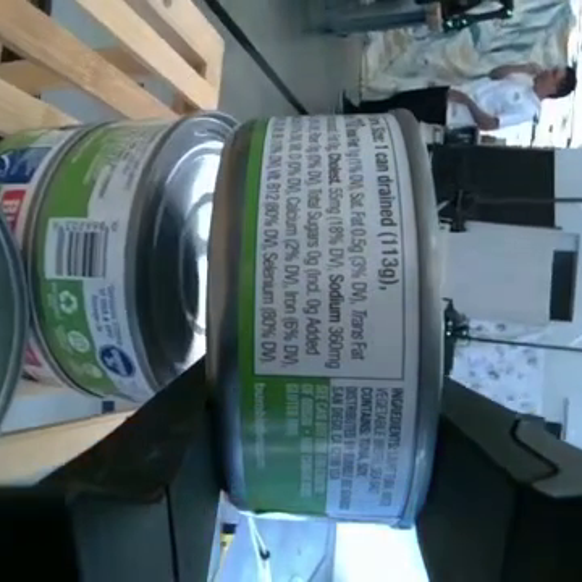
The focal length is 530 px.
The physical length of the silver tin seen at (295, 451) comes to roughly 6.6 centimetres.
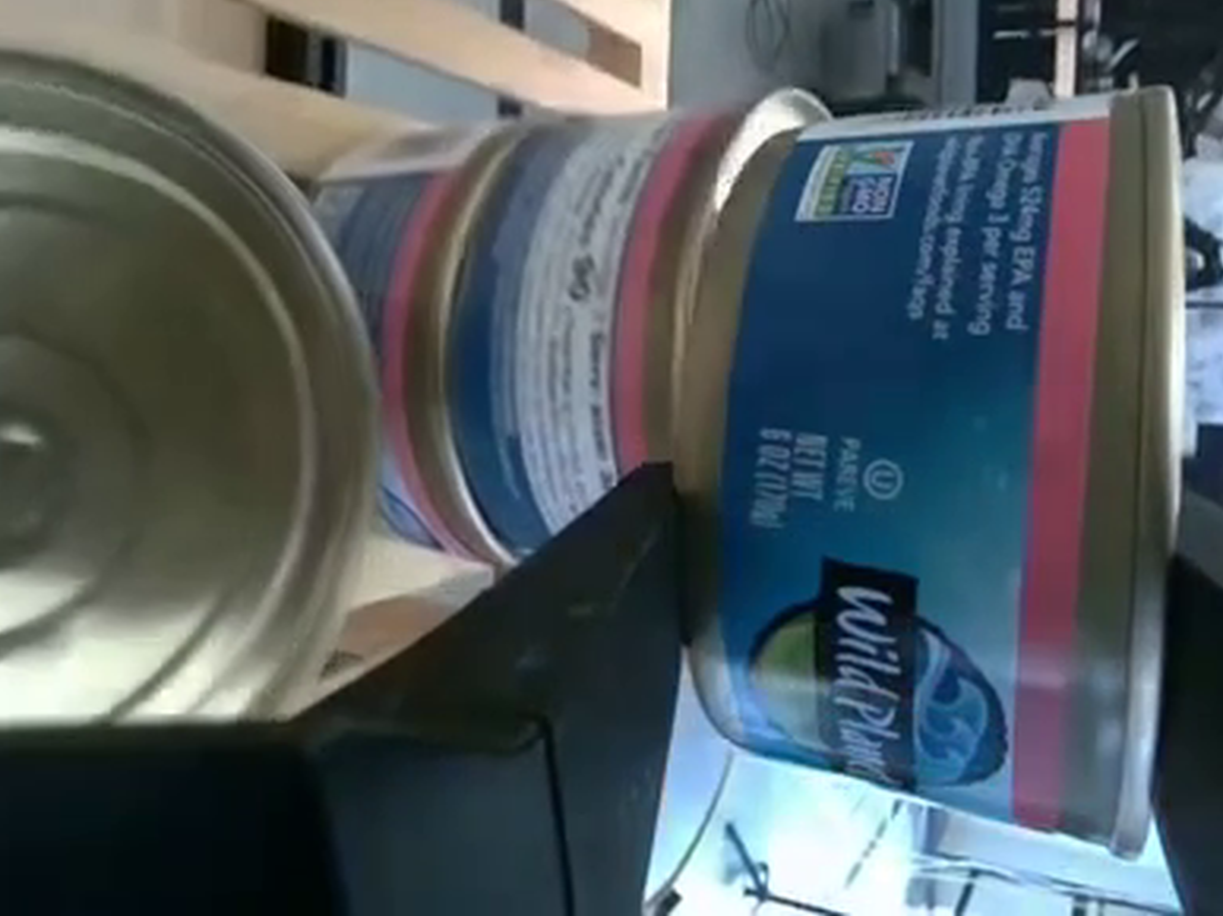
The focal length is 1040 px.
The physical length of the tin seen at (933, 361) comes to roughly 6.6 centimetres.
